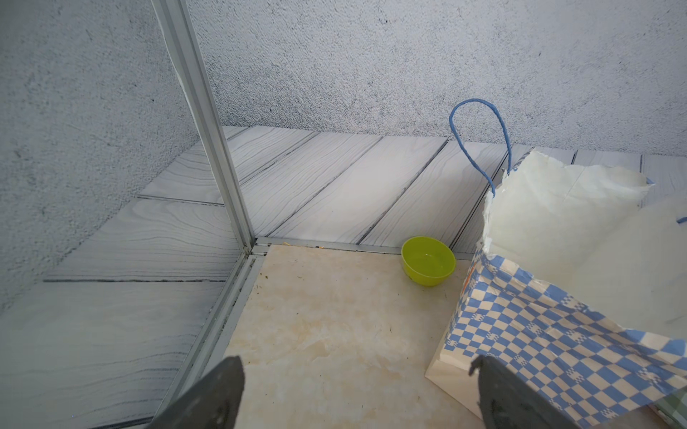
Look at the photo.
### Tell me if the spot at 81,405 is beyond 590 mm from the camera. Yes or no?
no

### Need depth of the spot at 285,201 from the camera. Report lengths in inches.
approximately 20.0 in

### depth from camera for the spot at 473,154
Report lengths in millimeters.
approximately 440 mm

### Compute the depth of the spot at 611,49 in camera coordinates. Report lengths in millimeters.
approximately 343 mm

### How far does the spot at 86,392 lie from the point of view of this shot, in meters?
approximately 0.259 m

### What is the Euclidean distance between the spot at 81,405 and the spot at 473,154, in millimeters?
approximately 625 mm

